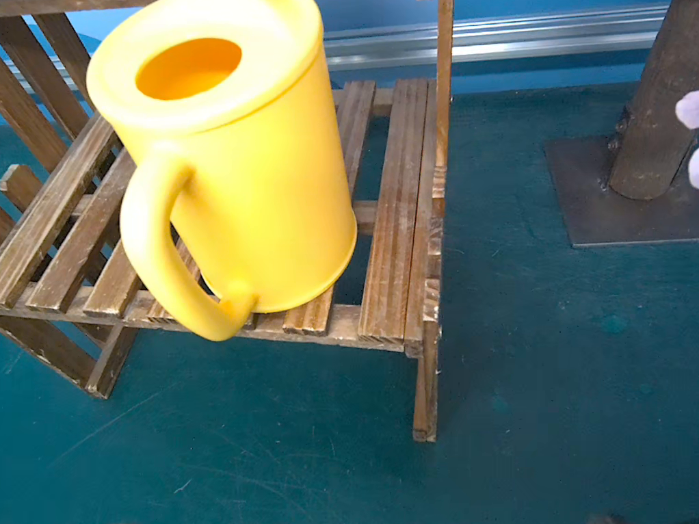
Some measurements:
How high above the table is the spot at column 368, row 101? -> 14.5cm
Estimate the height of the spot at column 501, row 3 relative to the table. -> 8.9cm
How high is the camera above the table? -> 35.5cm
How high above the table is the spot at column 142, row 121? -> 26.5cm
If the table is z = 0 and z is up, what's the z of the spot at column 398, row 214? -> 14.6cm
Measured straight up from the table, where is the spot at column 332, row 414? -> 0.0cm
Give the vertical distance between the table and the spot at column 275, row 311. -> 15.0cm
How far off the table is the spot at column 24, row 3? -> 25.7cm
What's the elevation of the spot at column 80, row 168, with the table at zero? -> 14.7cm
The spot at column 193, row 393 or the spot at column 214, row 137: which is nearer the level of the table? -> The spot at column 193, row 393
